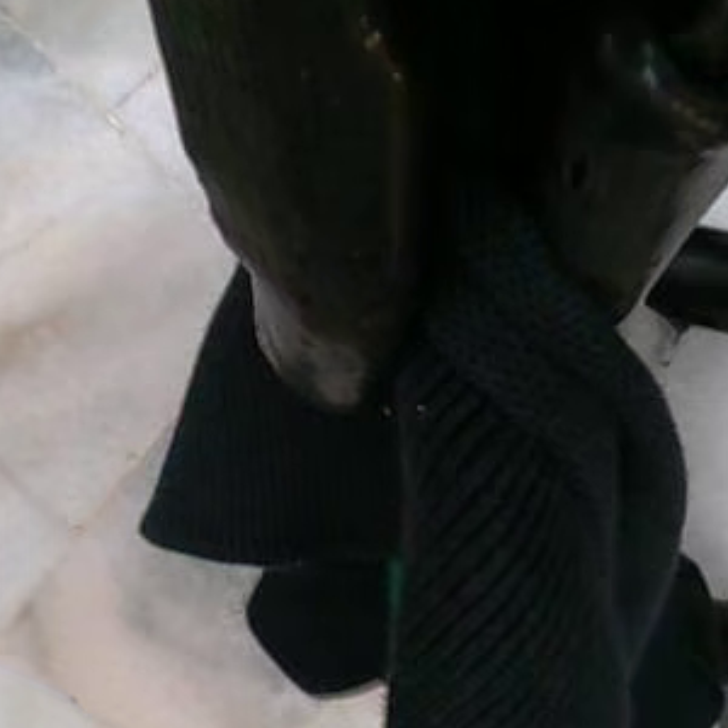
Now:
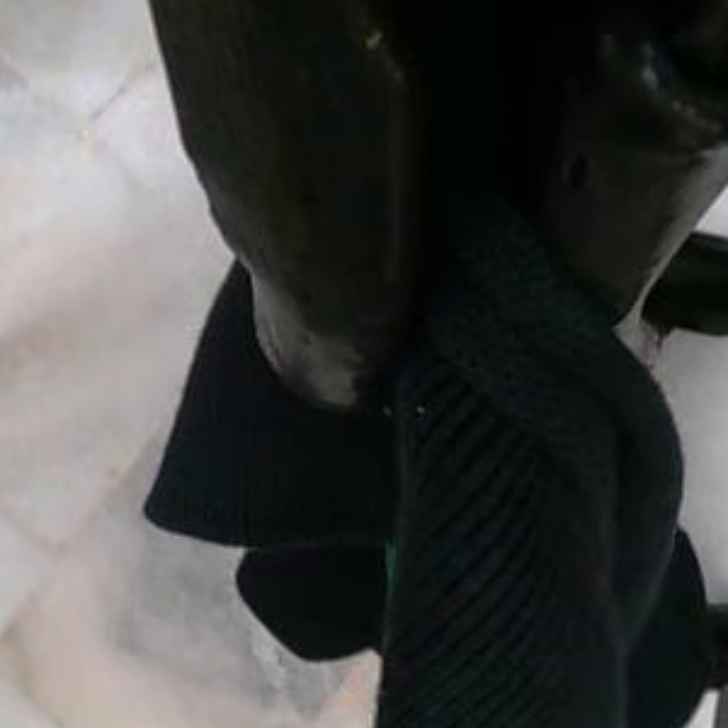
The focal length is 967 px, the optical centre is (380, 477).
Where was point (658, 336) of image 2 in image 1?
[676, 333]
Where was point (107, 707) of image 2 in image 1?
[121, 685]
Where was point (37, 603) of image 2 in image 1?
[54, 581]
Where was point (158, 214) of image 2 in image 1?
[182, 200]
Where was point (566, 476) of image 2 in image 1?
on the gripper
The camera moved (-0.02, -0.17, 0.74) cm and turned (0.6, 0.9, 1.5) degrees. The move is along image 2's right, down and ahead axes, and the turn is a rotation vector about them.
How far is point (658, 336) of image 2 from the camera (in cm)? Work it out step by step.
Match in image 1: (676, 333)
Lens distortion: small
With the camera's turn undone = (676, 333) rotated by (-0.6, -0.9, -1.5) degrees = (655, 337)
Shift in x = 655 − 658 = -3 px, too small to triangulate
Depth by eye ≈ 72.5 cm
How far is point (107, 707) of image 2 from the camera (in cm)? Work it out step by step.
Match in image 1: (121, 685)
Lens distortion: small
With the camera's turn undone = (121, 685) rotated by (-0.6, -0.9, -1.5) degrees = (110, 704)
Shift in x = 110 − 107 = 3 px, too small to triangulate
Depth by eye ≈ 81.8 cm
